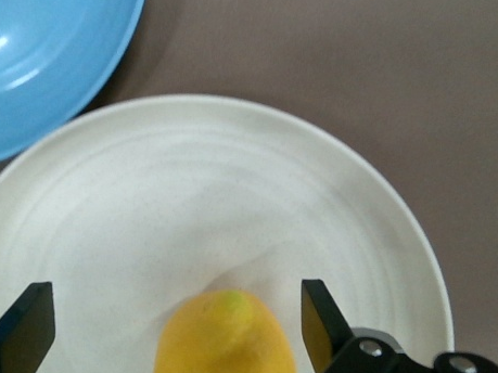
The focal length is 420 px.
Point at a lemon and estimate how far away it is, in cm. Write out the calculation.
Position in the image: (222, 344)
Edges: (160, 341), (286, 341)
Apparent size = 286 − 160 = 126 px
Actual size ≈ 5.5 cm
Distance from the camera = focal length × actual size ÷ apparent size = 420 × 5.5 ÷ 126 = 18.3 cm
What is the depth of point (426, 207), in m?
0.21
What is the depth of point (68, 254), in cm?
21.0
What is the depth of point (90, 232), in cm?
20.8
